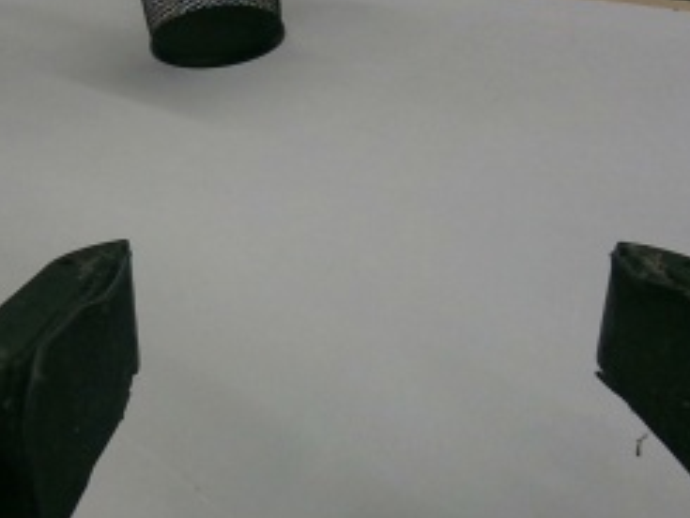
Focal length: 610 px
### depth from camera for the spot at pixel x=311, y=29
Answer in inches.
14.9 inches.

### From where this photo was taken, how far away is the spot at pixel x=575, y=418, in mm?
171 millimetres.

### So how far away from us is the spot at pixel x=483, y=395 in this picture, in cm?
17.6 centimetres.

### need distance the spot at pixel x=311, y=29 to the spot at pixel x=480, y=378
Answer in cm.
27.2 centimetres.

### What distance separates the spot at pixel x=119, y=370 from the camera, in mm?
84 millimetres.

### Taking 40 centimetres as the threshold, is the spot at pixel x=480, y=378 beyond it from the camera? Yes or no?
No.

